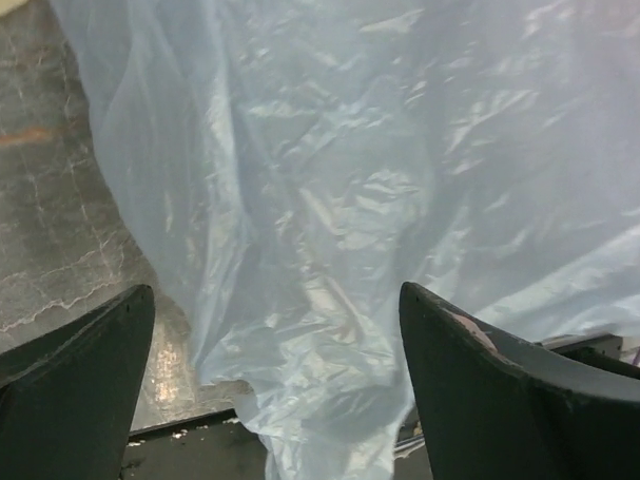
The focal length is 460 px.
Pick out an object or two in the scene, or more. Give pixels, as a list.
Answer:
- bag [374,174]

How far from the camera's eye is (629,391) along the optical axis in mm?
69

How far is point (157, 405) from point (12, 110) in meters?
0.177

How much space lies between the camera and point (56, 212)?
0.214 meters

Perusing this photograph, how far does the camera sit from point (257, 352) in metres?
0.206

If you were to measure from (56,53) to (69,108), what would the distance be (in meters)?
0.025

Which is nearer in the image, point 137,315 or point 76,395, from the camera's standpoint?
point 76,395

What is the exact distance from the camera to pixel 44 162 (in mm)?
208

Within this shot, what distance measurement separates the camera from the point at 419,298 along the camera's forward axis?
134 mm

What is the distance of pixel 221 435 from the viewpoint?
11.44 inches

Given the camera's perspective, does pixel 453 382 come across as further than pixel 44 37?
No

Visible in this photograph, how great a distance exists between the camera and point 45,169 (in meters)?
0.208

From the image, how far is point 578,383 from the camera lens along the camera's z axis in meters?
0.076

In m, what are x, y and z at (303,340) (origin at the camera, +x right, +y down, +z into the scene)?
(-0.008, 0.046, 0.209)

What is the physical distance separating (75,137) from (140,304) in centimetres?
12.7

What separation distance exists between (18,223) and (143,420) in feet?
0.436

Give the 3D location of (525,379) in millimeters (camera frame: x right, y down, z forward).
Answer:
(34, 23, 78)

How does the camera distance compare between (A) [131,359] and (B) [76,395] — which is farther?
(A) [131,359]
